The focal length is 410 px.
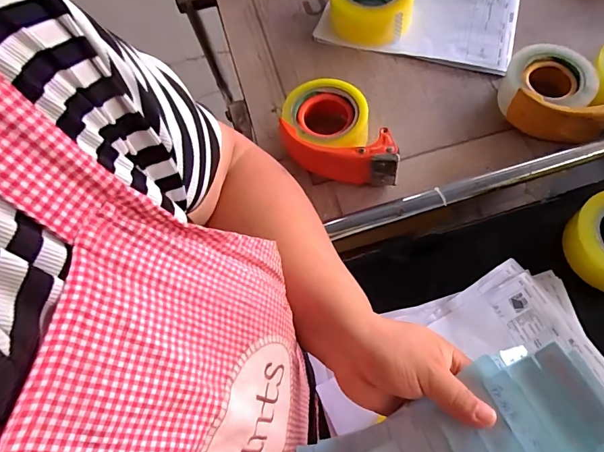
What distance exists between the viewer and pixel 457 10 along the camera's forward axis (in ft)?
2.10

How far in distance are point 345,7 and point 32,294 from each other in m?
0.57

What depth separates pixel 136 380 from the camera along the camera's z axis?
0.659ft

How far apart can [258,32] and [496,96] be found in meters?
0.38

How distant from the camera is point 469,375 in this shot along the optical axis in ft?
0.96

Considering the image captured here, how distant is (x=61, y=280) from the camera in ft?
0.63

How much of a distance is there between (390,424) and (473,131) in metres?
0.41

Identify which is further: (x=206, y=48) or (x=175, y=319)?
(x=206, y=48)

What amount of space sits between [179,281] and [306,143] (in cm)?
30.3

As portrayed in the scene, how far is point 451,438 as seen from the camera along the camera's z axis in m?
0.28

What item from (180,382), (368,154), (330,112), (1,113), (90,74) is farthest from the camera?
(330,112)

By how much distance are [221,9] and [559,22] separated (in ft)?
1.79

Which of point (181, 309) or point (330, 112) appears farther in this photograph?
point (330, 112)

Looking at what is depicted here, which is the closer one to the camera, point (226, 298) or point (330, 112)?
point (226, 298)

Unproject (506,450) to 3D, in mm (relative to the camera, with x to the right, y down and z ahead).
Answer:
(144, 159, 259)

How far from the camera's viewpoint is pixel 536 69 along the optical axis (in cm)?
52.8

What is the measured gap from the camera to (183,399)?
0.21 m

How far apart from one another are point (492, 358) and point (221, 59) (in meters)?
0.70

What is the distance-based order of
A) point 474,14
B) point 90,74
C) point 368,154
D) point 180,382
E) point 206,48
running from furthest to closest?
point 206,48
point 474,14
point 368,154
point 90,74
point 180,382

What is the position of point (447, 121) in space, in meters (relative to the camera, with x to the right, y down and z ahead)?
(0.207, -0.146, 0.555)

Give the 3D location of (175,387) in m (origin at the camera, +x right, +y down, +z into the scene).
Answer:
(-0.061, 0.082, 0.212)

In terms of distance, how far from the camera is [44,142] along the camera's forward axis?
19.7cm

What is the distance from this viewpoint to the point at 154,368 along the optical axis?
0.21 metres
